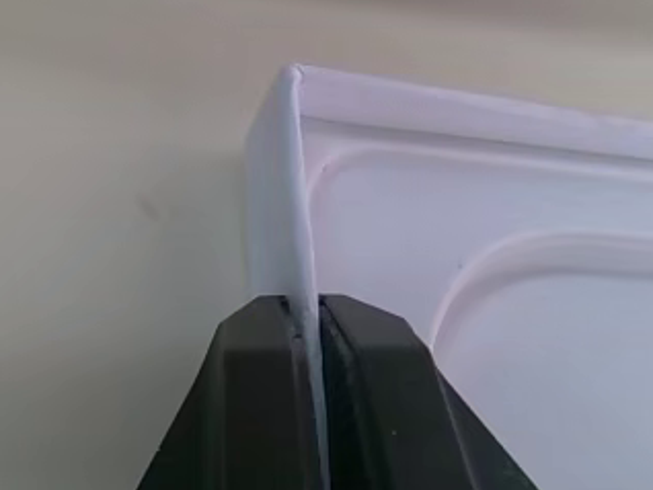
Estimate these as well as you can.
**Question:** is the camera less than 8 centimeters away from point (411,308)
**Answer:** no

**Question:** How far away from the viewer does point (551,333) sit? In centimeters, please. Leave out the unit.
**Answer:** 12.0

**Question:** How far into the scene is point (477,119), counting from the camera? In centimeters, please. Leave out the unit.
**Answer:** 11.6

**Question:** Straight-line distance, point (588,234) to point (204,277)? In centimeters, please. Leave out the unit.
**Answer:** 5.7

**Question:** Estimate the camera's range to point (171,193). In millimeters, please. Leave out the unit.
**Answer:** 118

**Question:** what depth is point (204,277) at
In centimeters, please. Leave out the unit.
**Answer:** 11.3

